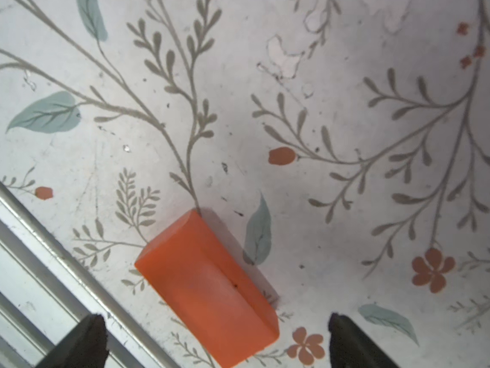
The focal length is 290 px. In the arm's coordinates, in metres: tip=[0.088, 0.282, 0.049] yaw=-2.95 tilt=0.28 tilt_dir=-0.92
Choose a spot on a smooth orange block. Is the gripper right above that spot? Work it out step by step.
Smooth orange block: pixel (206, 292)
Spot straight below the gripper: (220, 294)
Offset right in the image: about -0.006 m
Offset up in the image: about 0.001 m
Image right, in the arm's axes = (cos(yaw), sin(yaw)) = (cos(-2.95), sin(-2.95)) = (-0.982, -0.190)
Image up, in the arm's axes = (-sin(yaw), cos(yaw)) = (0.190, -0.982)
Move = offset right * image right + offset up * image up = -0.006 * (-0.982, -0.190) + 0.001 * (0.190, -0.982) = (0.006, 0.000) m
New position = tip + move = (0.088, 0.282) + (0.006, 0.000) = (0.094, 0.282) m
Length of the move = sqrt(0.006^2 + 0.000^2) = 0.006 m
Lined up (within 0.02 m)? 0.006 < 0.02, so yes
